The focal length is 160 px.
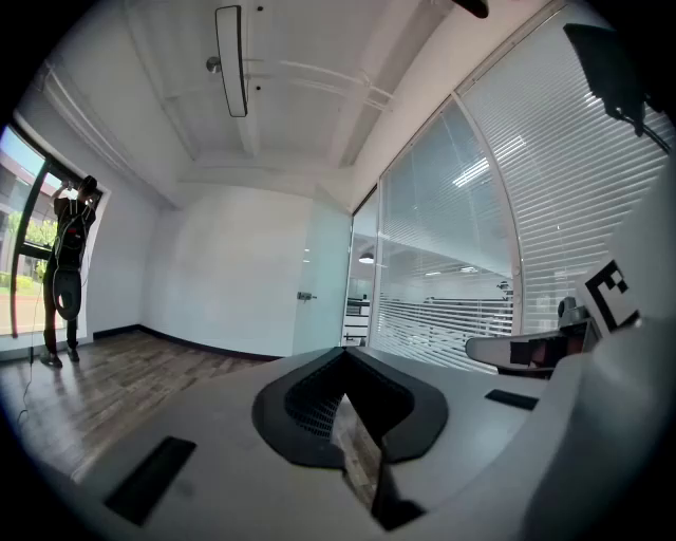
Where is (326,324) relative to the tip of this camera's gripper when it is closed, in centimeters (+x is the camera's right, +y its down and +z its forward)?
(-17.0, 60.9, 175.8)

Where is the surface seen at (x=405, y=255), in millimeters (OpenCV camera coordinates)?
(449, -105, 1060)

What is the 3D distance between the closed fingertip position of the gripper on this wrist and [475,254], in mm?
735

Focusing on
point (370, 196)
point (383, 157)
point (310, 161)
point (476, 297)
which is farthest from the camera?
point (310, 161)

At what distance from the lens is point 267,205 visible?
2161 mm

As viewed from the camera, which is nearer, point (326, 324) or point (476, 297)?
point (476, 297)

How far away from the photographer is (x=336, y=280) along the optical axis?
2.048 meters

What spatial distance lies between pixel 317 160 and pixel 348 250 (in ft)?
6.034

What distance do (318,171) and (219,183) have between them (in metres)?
1.657

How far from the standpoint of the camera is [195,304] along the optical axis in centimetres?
172.1

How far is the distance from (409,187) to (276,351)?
7.913ft

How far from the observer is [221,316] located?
181.7cm

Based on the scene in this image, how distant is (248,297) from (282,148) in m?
2.543

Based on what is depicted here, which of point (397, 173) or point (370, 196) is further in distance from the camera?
point (370, 196)

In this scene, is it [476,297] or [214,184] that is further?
[214,184]

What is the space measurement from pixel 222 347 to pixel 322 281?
1.680 meters

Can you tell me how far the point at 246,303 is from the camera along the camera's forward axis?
1941 millimetres

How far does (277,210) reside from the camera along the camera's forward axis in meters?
2.197

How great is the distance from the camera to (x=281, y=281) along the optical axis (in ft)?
6.926

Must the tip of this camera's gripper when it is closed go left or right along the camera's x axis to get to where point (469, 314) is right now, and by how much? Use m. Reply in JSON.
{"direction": "right", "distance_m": 0.531}

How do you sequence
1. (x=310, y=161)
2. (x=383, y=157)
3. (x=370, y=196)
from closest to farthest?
(x=383, y=157)
(x=370, y=196)
(x=310, y=161)

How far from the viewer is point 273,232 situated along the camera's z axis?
84.54 inches

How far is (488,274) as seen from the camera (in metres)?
0.494

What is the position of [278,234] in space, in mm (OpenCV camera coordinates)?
(-886, -520, 2168)

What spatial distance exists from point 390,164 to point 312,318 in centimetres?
177.4

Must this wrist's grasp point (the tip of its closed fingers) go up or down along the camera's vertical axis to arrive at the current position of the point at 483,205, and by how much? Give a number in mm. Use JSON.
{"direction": "up", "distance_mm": 335}

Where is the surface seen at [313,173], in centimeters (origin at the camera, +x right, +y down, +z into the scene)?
(-46.8, -166.8, 249.1)
